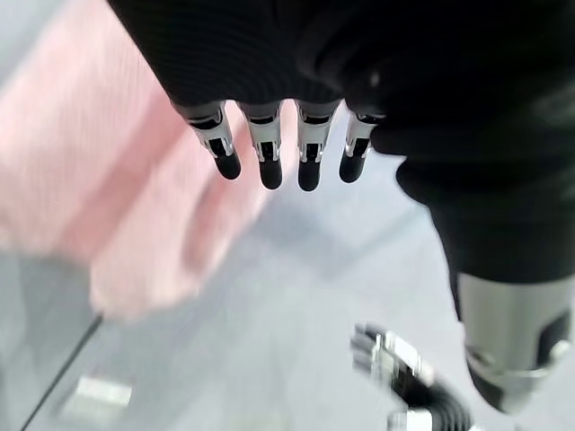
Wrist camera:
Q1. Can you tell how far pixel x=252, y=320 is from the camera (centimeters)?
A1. 48.5

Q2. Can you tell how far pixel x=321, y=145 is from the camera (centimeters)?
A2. 16.8

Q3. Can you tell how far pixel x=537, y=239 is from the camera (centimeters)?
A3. 7.3

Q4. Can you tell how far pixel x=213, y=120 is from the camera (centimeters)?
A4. 13.2

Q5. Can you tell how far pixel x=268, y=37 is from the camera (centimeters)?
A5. 6.5

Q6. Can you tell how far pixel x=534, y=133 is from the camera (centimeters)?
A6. 5.5

